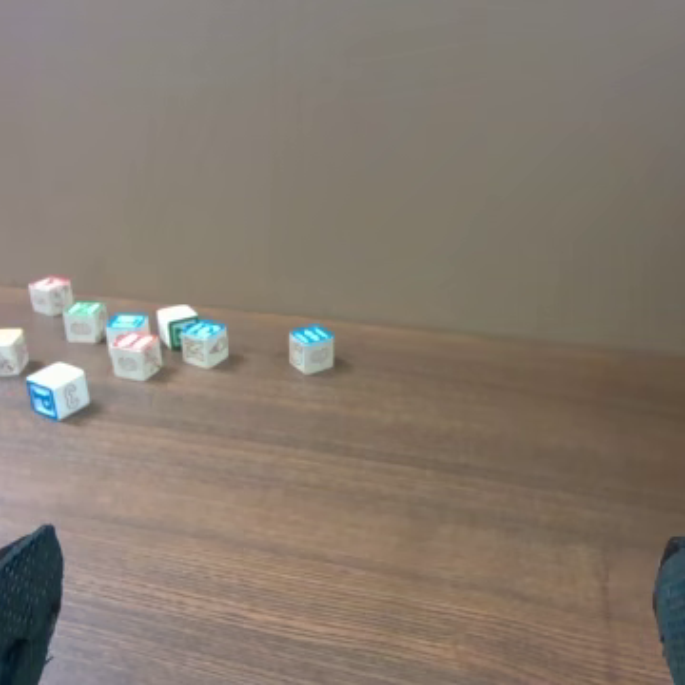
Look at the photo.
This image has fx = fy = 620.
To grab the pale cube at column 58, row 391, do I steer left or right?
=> It's left for the pale cube at column 58, row 391.
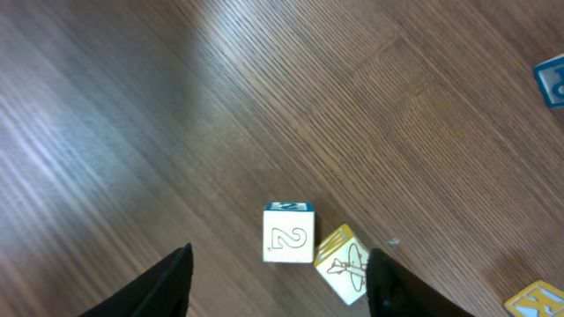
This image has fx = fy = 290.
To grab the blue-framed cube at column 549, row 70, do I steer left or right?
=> It's right for the blue-framed cube at column 549, row 70.
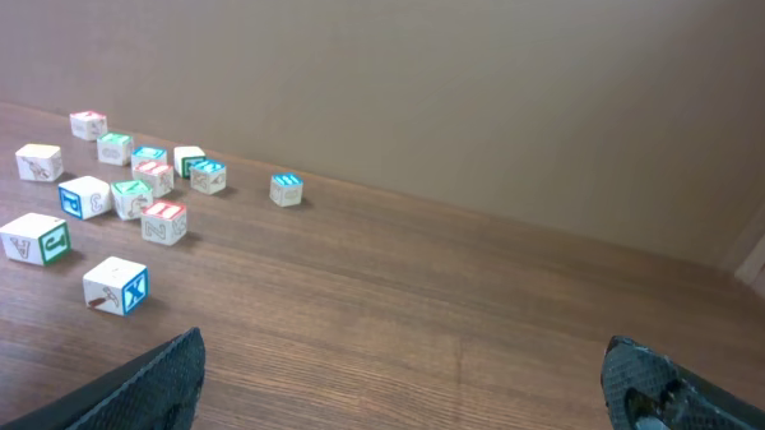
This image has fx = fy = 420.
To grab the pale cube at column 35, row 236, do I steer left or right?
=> It's left for the pale cube at column 35, row 236.
